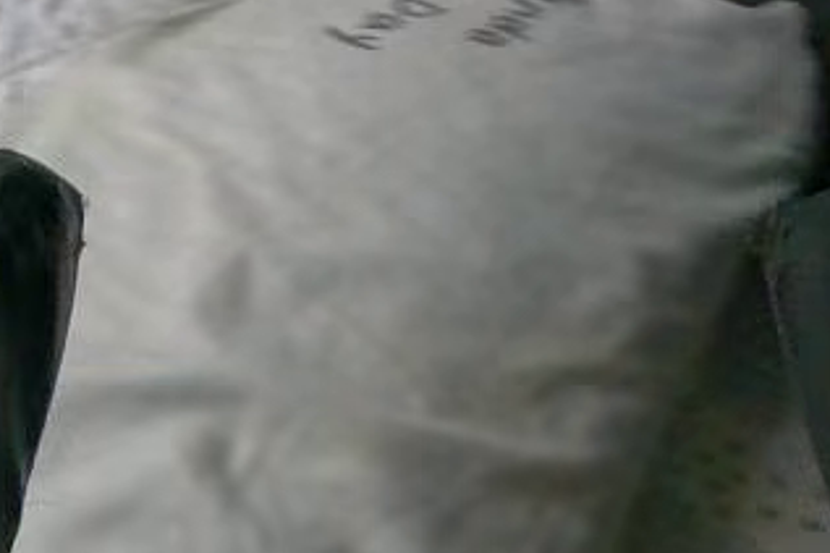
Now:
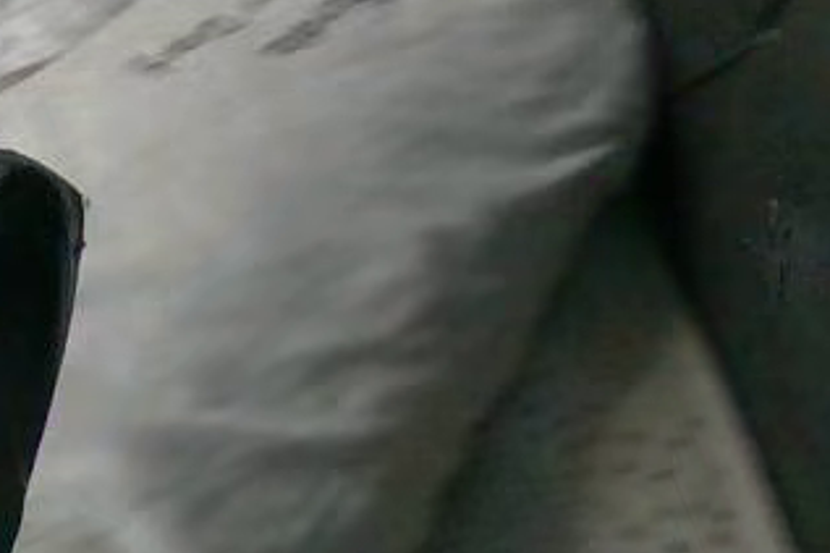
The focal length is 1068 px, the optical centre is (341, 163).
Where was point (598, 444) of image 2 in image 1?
[745, 485]
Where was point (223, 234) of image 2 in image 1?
[451, 232]
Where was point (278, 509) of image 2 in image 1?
[512, 533]
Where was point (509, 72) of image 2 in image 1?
[704, 95]
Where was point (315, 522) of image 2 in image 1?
[542, 549]
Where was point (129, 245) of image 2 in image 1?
[358, 231]
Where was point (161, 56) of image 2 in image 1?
[361, 29]
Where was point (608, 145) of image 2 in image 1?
[789, 183]
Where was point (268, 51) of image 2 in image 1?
[478, 40]
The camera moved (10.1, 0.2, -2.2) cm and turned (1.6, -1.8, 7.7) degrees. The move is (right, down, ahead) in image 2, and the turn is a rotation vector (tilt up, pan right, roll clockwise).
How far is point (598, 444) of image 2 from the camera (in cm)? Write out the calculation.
In image 1: (745, 485)
Lens distortion: small
Corrected for the turn = (745, 485) rotated by (-1.6, 1.8, -7.7) degrees = (830, 461)
Shift in x = 830 − 598 = 232 px
Pixels from centre = 830 − 341 = 489 px
Depth = (focal length × move right − pixels from centre × move ahead) / shift = (1068 × 10.1 − 489 × (-2.2)) / 232 = (10786.8 − (-1075.8)) / 232 = 11862.6 / 232 = 51.1 cm
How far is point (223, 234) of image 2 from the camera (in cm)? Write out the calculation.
In image 1: (451, 232)
Lens distortion: small
Corrected for the turn = (451, 232) rotated by (-1.6, 1.8, -7.7) degrees = (496, 245)
Shift in x = 496 − 223 = 273 px
Pixels from centre = 496 − 341 = 155 px
Depth = (focal length × move right − pixels from centre × move ahead) / shift = (1068 × 10.1 − 155 × (-2.2)) / 273 = (10786.8 − (-341)) / 273 = 11127.8 / 273 = 40.8 cm
